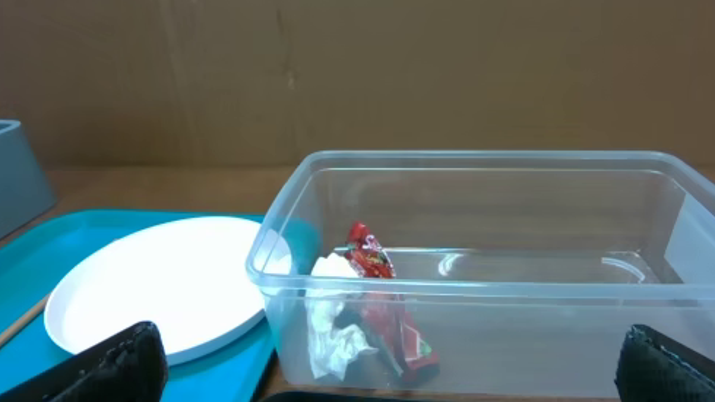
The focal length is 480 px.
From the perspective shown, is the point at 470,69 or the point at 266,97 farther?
the point at 266,97

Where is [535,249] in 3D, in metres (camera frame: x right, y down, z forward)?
(0.164, 0.044, 0.428)

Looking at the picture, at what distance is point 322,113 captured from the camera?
60.6 centimetres

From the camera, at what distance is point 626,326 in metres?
0.253

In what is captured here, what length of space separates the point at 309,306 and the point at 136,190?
42.1 cm

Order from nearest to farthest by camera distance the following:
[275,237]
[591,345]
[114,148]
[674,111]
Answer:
[591,345], [275,237], [674,111], [114,148]

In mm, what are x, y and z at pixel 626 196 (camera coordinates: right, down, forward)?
(231, -4, 392)

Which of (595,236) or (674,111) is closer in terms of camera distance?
(595,236)

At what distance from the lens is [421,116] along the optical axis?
59.0 cm

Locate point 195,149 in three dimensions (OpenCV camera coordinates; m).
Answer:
(-0.220, -0.070, 0.658)

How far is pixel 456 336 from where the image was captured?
0.275m

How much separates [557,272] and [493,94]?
25.0cm

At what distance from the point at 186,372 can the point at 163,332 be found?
0.147ft

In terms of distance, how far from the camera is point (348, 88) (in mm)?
585

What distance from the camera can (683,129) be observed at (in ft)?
1.803

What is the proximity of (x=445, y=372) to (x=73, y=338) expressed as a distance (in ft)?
0.869

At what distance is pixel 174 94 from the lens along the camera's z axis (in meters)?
0.622

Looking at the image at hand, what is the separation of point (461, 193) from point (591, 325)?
18.0 centimetres

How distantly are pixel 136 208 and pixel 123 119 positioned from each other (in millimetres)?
153

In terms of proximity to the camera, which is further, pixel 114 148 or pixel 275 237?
pixel 114 148

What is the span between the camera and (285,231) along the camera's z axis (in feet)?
1.108

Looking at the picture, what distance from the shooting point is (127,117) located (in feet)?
2.124

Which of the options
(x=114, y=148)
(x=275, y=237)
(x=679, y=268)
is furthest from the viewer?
(x=114, y=148)
